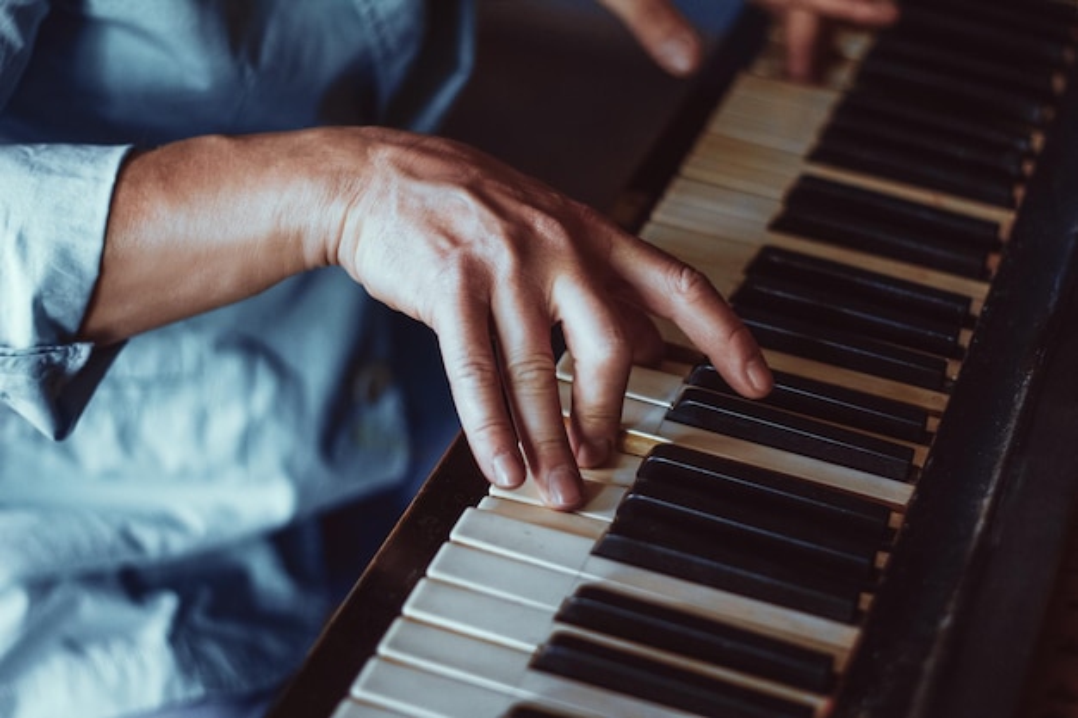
Input: Say the depth of the white piano key at pixel (646, 582).
(1) 0.20m
(2) 1.32m
(3) 0.38m
(4) 0.71m
Output: (4)
Input: What's the range from the camera to the black piano key at pixel (698, 637)?
(1) 0.43m
(2) 0.69m
Output: (2)
Input: How far back from the lens is the spot at (365, 353)?
(1) 2.24m
(2) 1.01m
(3) 1.50m
(4) 3.33m
Output: (2)
Input: I'm wondering how far the white piano key at pixel (646, 582) is from the spot at (109, 446).
(1) 0.07m
(2) 0.20m
(3) 0.12m
(4) 0.32m
Output: (4)
Input: What's the length of the vector from the spot at (780, 293) to the black piano key at pixel (698, 637)?
(1) 0.06m
(2) 0.14m
(3) 0.09m
(4) 0.21m
Output: (4)
